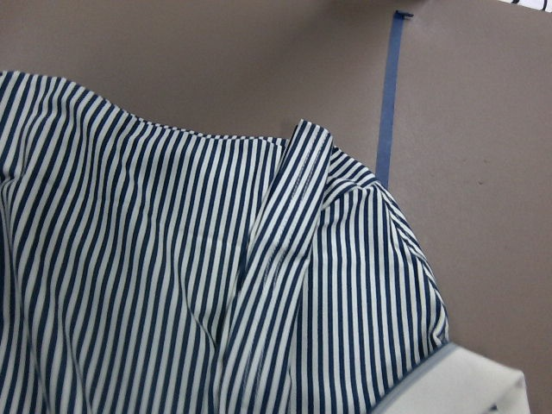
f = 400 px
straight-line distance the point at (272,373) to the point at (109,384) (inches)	3
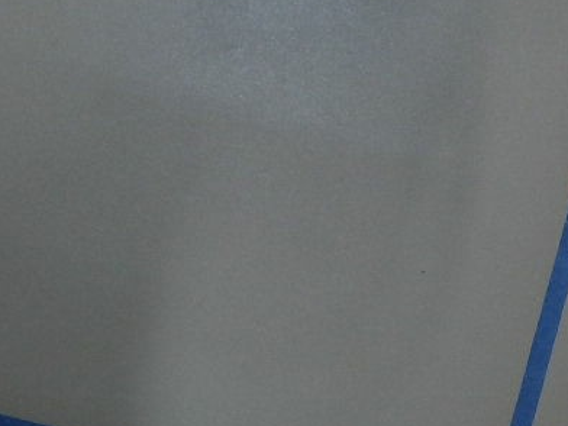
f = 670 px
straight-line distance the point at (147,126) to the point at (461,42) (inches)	6
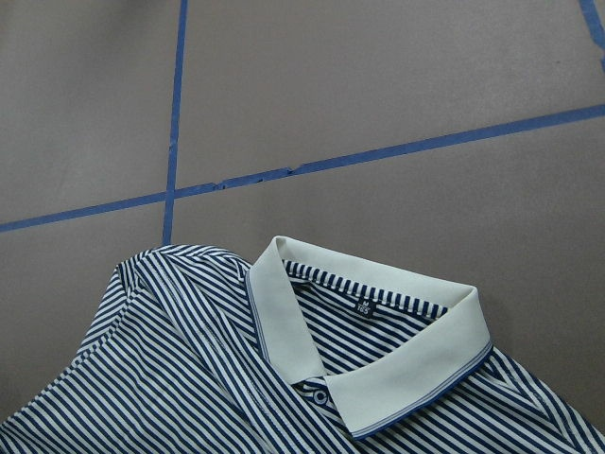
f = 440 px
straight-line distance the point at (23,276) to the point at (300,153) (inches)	13
